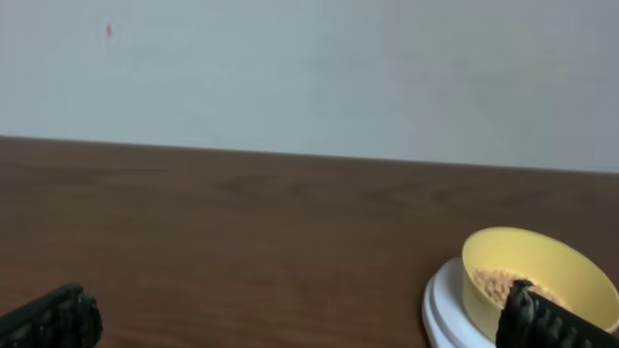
From the camera, how far is the surface at 174,292 in centimeters? 39.0 cm
Please verify whether the lens is less than 83 cm from the surface at 271,50. (Y/N) Y
Checking: how far is the surface at 24,146 from my camera right now in centimeters? 58.4 cm
Judging from the image, how far is the surface at 371,204 from the surface at 174,292 in centimeters? 27.5 cm
Please determine how far apart the surface at 477,239 and the surface at 271,50 are. I need it in centimeters. 36.1 cm
Where along the depth axis is the surface at 477,239, counting from the camera in centimeters? 38.6 cm
If I'm looking through this camera, how far away is the surface at 521,217 in centimeters? 57.7 cm
Compute the depth of the surface at 497,258 in camera coordinates. I need it in centimeters. 39.7 cm
